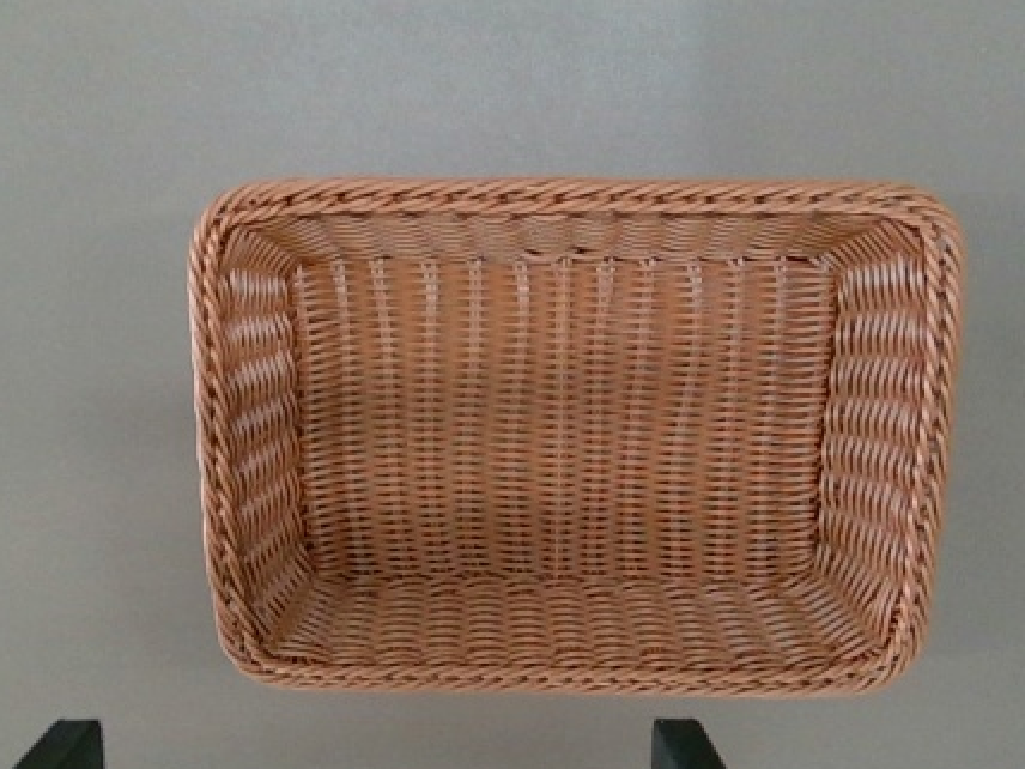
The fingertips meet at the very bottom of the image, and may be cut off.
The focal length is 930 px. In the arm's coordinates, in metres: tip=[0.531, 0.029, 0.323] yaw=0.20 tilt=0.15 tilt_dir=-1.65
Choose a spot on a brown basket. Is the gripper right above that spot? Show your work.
Brown basket: pixel (573, 441)
Going straight down, the gripper lands at: (444, 364)
Error right in the picture ~ 0.066 m
Error up in the picture ~ -0.042 m
Picture right, in the arm's axes = (cos(yaw), sin(yaw)) = (cos(0.20), sin(0.20)) = (0.980, 0.199)
Picture up, in the arm's axes = (-sin(yaw), cos(yaw)) = (-0.199, 0.980)
Move = error right * picture right + error up * picture up = 0.066 * (0.980, 0.199) + (-0.042) * (-0.199, 0.980) = (0.073, -0.028) m
Goal = tip + move = (0.531, 0.029) + (0.073, -0.028) = (0.604, 0.001) m
Length of the move = sqrt(0.073**2 + (-0.028)**2) = 0.078 m
Lined up (within 0.02 m)? 0.078 >= 0.02, so no
